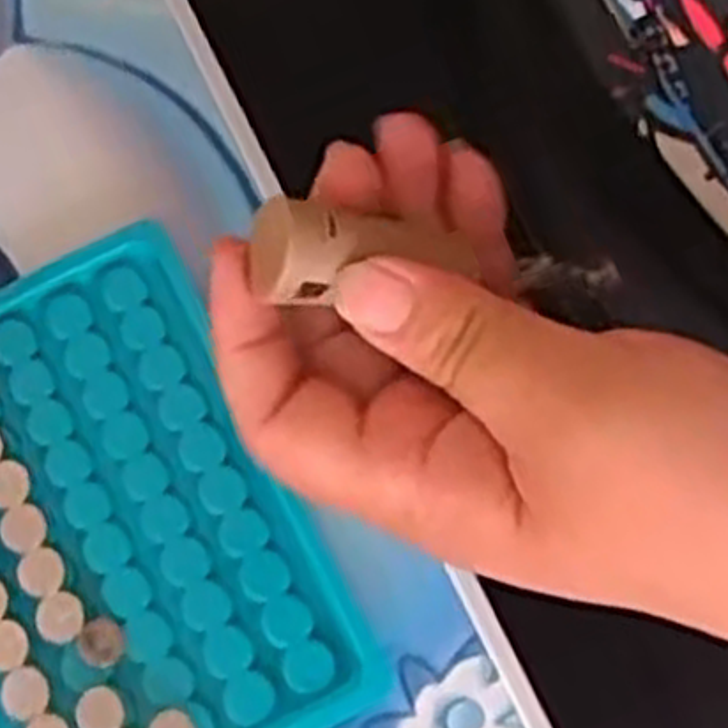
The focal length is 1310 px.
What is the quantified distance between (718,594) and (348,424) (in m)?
0.076

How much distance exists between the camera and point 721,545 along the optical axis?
0.242 meters

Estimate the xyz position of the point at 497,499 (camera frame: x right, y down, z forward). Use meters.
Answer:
(0.025, 0.025, 0.251)

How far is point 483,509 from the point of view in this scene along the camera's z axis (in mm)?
252

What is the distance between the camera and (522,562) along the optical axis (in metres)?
0.257

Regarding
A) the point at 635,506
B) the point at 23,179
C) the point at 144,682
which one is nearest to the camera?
the point at 635,506

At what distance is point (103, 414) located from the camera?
0.326 meters

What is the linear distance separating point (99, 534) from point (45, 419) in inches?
1.27

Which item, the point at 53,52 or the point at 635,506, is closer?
the point at 635,506

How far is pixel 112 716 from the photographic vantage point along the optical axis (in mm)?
306

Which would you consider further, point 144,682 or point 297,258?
point 144,682

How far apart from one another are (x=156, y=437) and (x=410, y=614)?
7.5cm

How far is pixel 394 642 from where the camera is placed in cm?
32.2

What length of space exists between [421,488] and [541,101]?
0.731ft

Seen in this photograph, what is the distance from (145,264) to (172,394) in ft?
0.116

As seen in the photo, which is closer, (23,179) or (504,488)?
(504,488)

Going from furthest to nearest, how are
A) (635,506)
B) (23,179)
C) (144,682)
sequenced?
(23,179) > (144,682) > (635,506)

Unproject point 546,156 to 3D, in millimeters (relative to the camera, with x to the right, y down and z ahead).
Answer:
(61, -70, 441)

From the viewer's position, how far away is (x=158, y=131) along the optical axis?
1.154 ft

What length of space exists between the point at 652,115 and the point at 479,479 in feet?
0.435

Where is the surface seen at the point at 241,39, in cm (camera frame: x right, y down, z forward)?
(-4.3, -11.3, 44.7)

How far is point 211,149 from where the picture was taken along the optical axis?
1.146 ft

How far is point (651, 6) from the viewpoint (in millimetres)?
279
